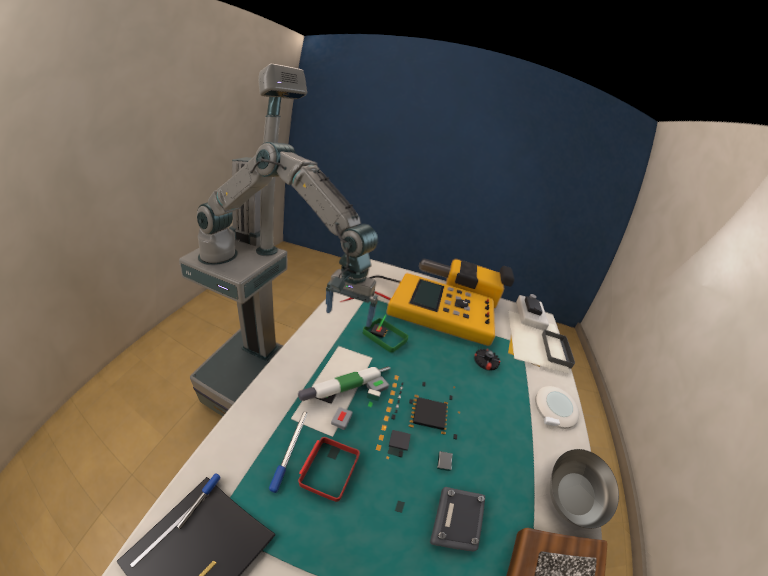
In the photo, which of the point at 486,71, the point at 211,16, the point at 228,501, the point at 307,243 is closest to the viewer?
the point at 228,501

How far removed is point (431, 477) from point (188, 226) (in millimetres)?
2256

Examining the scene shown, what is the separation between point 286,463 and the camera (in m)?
0.563

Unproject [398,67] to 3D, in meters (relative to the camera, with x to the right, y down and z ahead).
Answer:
(0.132, -2.003, 2.108)

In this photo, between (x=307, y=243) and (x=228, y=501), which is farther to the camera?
(x=307, y=243)

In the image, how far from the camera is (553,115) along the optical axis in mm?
1922

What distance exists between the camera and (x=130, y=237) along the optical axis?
1.353 metres

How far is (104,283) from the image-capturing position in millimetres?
1220

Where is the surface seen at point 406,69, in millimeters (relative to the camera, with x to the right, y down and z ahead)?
(203, -1972, 2101)

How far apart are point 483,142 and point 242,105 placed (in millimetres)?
2105

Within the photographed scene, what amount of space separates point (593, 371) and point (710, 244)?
1551 millimetres

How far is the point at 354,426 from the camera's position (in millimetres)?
697

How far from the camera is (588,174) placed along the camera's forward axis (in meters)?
2.048

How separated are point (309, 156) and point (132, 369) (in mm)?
2528

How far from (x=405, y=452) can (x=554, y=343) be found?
2.928 ft

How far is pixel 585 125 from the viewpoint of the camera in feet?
6.083

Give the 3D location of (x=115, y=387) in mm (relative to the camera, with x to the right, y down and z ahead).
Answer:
(-1702, 631, 1202)

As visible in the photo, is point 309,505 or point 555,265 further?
point 555,265

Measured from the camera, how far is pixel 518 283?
2745 mm

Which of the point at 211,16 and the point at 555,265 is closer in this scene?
the point at 211,16

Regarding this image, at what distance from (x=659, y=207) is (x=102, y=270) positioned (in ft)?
13.503

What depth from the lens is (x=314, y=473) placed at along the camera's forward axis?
561 millimetres

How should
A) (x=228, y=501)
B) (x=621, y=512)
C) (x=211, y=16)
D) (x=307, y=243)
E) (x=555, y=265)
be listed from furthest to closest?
(x=307, y=243) → (x=555, y=265) → (x=211, y=16) → (x=621, y=512) → (x=228, y=501)
